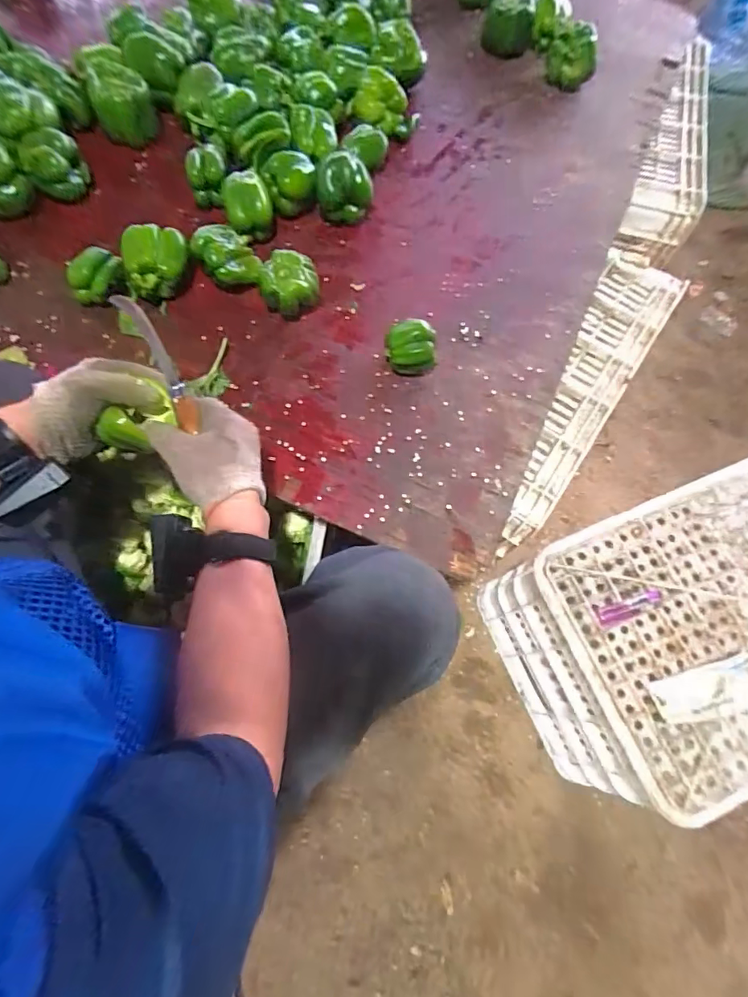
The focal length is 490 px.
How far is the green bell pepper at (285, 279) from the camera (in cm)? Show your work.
Endpoints: (288, 249), (288, 319)
Physical size: about 9.3 cm
Apparent size = 319 - 249 = 70 px
Distance from the camera = focal length * physical size / apparent size = 490 * 9.3 / 70 = 65.1 cm
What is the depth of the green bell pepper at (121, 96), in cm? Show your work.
Endpoints: (96, 44), (142, 149)
Physical size: about 17.0 cm
Apparent size = sqrt((142 - 96)^2 + (149 - 44)^2) = 115 px
Distance from the camera = focal length * physical size / apparent size = 490 * 17.0 / 115 = 72.4 cm
